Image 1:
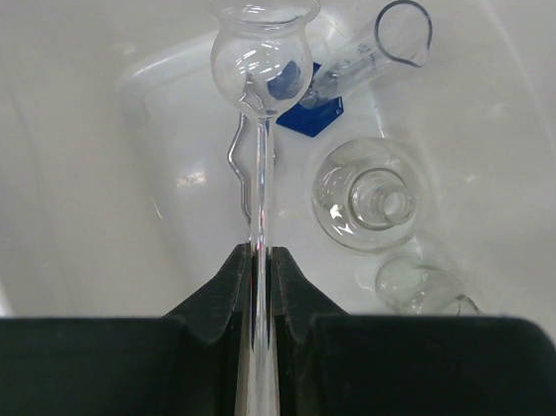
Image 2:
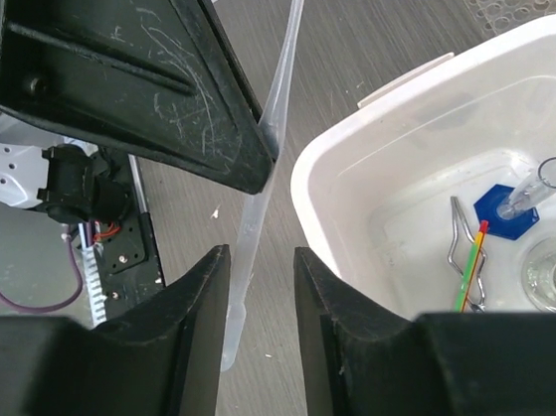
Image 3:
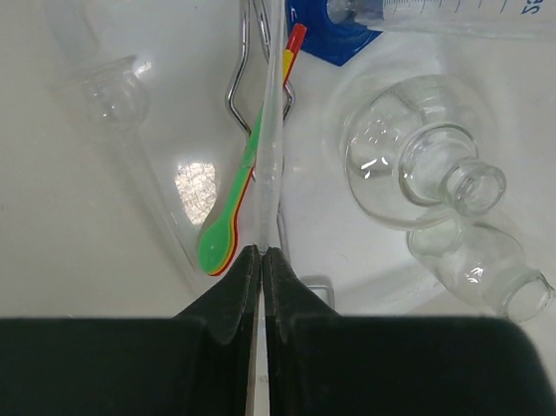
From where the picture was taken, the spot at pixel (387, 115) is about 7.3 in away.
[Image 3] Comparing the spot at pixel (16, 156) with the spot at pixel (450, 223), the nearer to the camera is the spot at pixel (16, 156).
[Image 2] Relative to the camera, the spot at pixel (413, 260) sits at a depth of 16.5 in.
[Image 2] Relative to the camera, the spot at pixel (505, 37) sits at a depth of 10.3 in.
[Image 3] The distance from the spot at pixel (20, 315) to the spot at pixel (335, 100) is 9.0 in.
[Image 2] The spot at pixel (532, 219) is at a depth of 15.0 in.
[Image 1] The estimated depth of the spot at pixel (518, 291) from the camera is 8.6 in.
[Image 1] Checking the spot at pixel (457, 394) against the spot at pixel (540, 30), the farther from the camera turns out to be the spot at pixel (540, 30).
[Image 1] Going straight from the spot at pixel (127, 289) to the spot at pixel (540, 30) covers 10.9 in.
